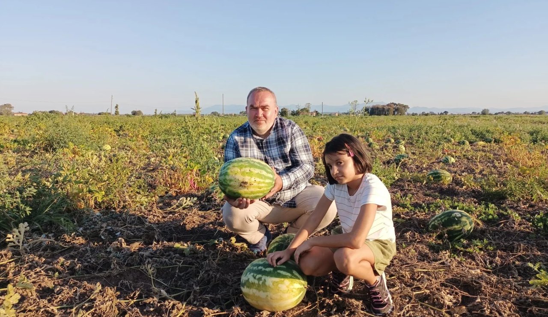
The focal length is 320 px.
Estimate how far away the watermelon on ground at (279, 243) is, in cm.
289.5
